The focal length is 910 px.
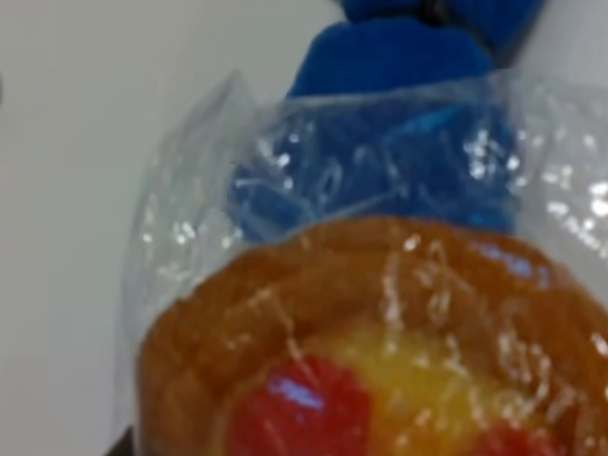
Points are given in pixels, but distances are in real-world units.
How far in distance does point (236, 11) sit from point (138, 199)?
0.259 ft

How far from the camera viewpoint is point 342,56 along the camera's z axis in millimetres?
271

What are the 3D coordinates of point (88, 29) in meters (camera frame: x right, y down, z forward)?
(-0.084, -0.078, 0.361)

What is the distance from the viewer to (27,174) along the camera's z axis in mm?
353

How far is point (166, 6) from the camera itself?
13.84 inches

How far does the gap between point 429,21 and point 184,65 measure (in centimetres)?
11.4

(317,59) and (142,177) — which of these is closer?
(317,59)

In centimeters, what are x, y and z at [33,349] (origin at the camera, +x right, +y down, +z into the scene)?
(-9.7, 4.3, 33.2)

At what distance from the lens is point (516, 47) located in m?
0.29

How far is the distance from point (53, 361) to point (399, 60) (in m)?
0.17

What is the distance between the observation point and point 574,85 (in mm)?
281

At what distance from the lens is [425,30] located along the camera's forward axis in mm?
260

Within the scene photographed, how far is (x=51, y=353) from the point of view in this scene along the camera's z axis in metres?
0.33

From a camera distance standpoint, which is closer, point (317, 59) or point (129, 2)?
point (317, 59)

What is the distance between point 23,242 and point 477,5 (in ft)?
0.62

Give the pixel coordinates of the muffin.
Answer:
(396,432)

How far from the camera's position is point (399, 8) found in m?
0.27
